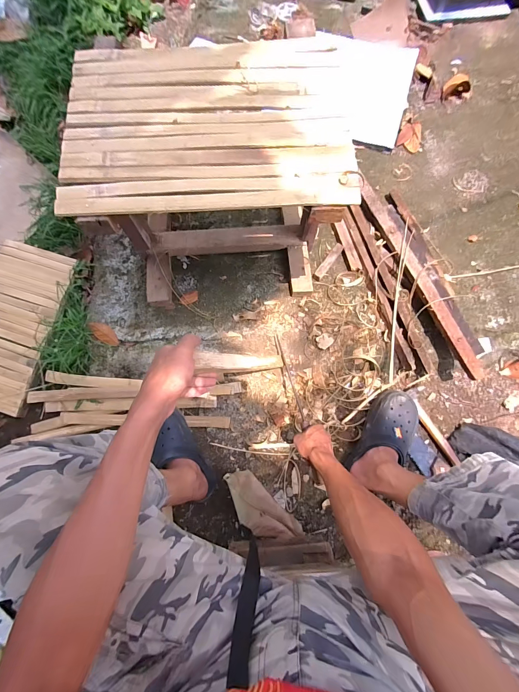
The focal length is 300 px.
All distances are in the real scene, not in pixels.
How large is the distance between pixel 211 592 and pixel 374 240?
0.86 metres

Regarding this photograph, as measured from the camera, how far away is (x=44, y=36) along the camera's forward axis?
1.04 metres

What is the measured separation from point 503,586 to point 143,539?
1.478 feet

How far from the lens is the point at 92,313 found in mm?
843

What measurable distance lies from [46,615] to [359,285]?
86.4 centimetres

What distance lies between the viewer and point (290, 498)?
0.77m

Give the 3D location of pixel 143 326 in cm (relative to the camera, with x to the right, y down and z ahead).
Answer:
(-32.4, -5.3, 83.5)

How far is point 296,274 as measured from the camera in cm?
83.1

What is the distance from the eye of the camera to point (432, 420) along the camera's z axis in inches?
31.73

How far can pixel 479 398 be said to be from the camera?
820 mm

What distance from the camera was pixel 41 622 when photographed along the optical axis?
0.826 feet

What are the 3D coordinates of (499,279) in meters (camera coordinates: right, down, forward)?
(0.682, -0.190, 0.858)

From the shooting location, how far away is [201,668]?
1.143 feet

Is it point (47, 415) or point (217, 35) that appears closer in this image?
point (47, 415)

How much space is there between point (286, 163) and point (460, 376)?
0.71 m

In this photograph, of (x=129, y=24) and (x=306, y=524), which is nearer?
(x=306, y=524)

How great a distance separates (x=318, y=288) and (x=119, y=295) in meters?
0.57

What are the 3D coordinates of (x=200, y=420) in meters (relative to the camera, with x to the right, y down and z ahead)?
(-0.160, 0.203, 0.813)

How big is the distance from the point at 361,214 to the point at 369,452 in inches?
25.55

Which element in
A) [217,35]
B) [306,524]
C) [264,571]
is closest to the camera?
[264,571]

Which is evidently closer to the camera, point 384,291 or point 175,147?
point 175,147

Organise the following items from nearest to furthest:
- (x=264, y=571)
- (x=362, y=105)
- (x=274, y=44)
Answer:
(x=264, y=571) → (x=274, y=44) → (x=362, y=105)

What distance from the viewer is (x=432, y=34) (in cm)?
106.2
